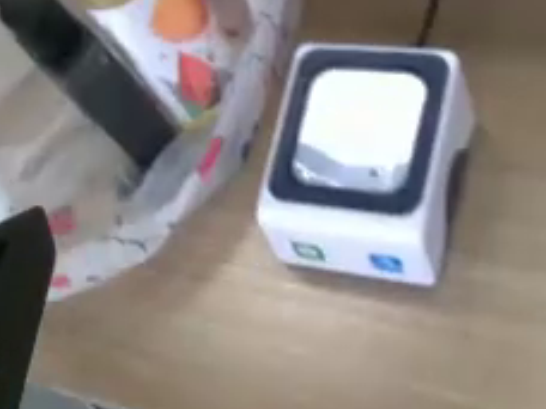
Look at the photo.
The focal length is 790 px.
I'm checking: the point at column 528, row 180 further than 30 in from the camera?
No
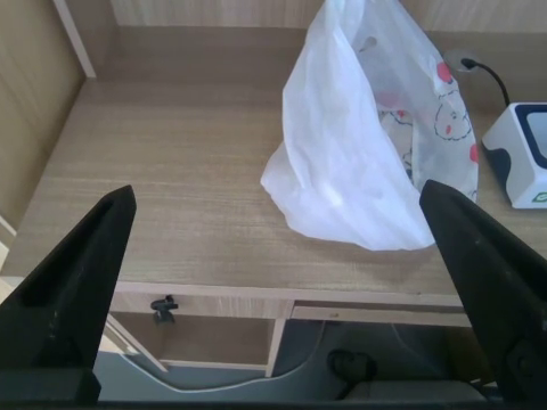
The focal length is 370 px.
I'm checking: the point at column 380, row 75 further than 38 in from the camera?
No
